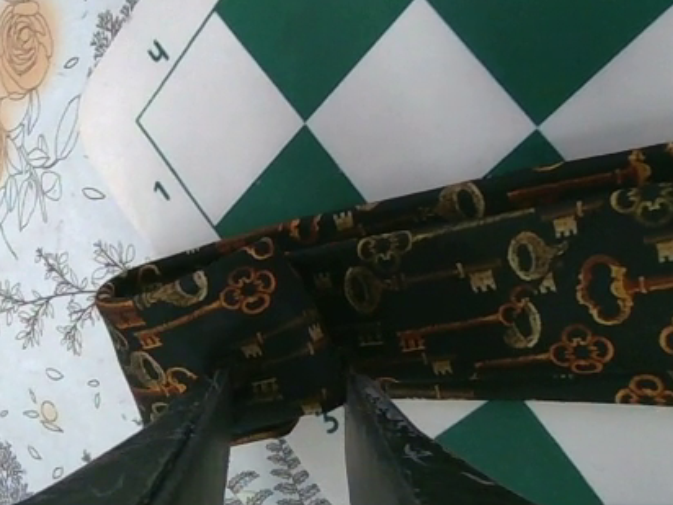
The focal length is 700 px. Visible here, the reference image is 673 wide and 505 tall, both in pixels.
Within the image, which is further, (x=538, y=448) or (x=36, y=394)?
(x=36, y=394)

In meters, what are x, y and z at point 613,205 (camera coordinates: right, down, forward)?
(0.047, -0.008, 0.123)

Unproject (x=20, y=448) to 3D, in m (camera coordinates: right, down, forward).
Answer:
(-0.110, 0.068, 0.233)

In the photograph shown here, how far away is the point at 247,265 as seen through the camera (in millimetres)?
137

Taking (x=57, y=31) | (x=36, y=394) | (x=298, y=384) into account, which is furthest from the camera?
(x=36, y=394)

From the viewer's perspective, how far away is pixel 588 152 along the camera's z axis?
5.38 inches

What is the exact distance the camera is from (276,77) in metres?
0.17

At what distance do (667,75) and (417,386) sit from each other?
0.245 ft

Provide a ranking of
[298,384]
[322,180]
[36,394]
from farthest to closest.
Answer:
1. [36,394]
2. [322,180]
3. [298,384]

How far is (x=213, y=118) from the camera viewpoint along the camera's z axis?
176 millimetres

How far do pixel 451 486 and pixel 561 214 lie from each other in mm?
60

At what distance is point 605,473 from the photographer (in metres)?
0.14

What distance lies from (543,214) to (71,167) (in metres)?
0.14

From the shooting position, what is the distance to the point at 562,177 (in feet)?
0.44

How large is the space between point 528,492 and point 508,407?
19 mm

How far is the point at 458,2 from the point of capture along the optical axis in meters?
0.14

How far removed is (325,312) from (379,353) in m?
0.01

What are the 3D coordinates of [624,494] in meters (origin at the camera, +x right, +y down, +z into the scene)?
(0.057, 0.048, 0.140)

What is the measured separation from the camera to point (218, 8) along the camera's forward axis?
0.564ft

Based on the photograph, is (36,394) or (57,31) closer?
(57,31)

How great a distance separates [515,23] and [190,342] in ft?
0.29

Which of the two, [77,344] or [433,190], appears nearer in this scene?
[433,190]

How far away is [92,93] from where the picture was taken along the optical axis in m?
0.20
